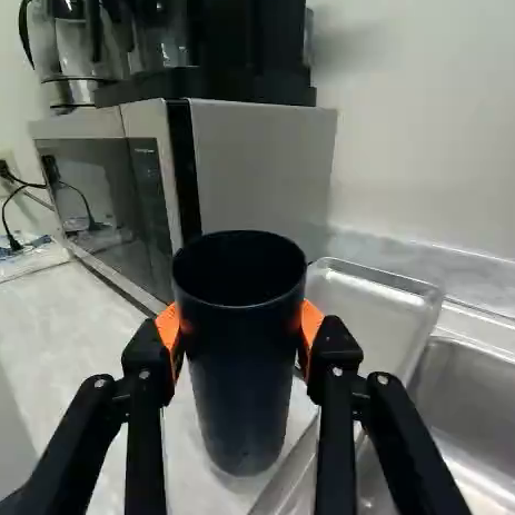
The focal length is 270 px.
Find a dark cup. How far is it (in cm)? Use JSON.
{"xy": [236, 382], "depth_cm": 13.6}
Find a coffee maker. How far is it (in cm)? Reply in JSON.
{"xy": [206, 37], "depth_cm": 36.4}
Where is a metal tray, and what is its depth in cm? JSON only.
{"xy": [372, 320], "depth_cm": 42.3}
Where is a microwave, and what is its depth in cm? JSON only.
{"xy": [261, 165], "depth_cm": 35.6}
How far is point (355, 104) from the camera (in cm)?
50.7
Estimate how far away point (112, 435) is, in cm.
11.8
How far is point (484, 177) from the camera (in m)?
0.422
